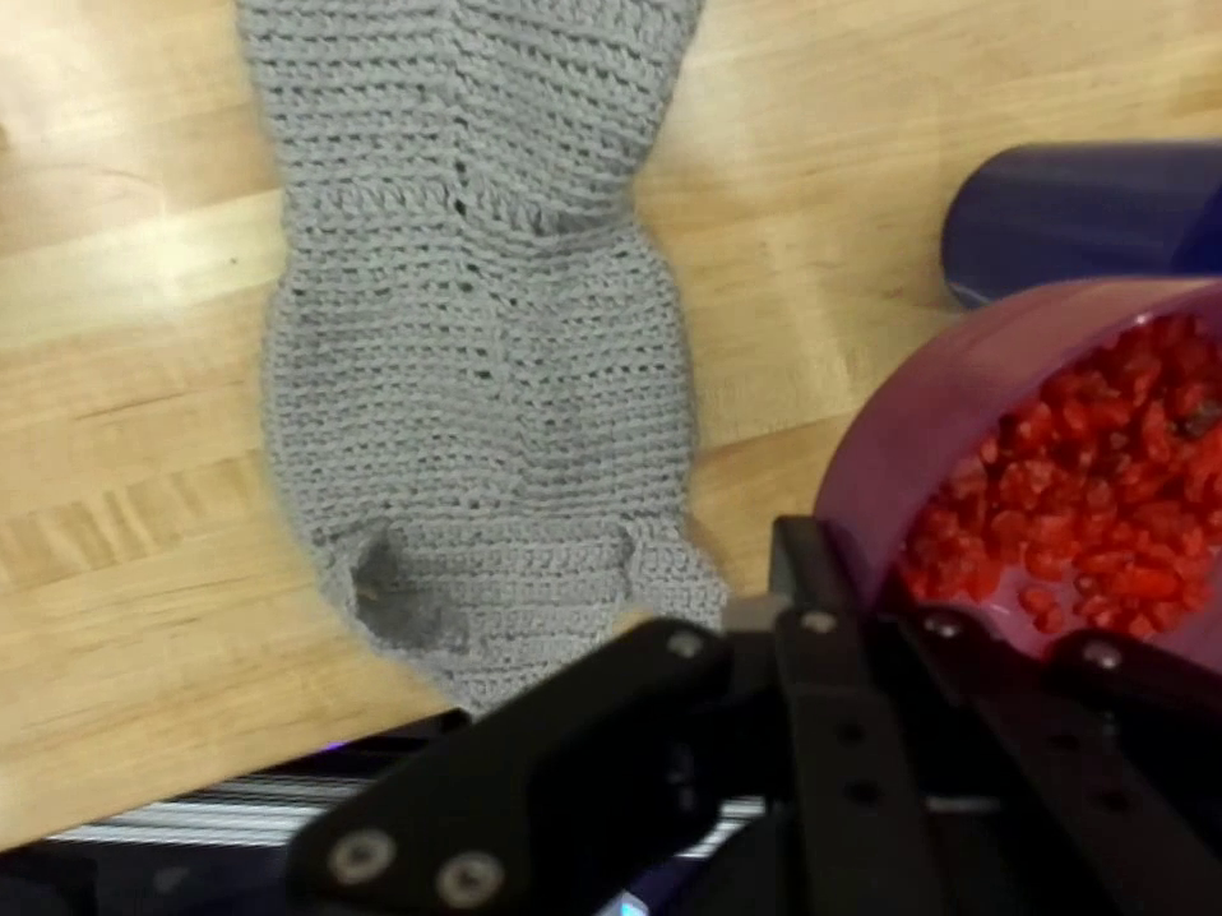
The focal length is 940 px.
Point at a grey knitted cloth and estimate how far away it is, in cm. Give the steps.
Pixel: (480, 399)
Opposite edges: (265, 359), (684, 341)
Apparent span = √((684 − 265)² + (359 − 341)²) = 419 px
Physical span ≈ 13.7 cm
Distance from the camera = focal length × physical span ÷ apparent span = 940 × 13.7 ÷ 419 = 30.7 cm
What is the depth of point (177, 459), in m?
0.319
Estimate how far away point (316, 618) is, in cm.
35.0
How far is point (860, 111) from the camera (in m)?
0.322
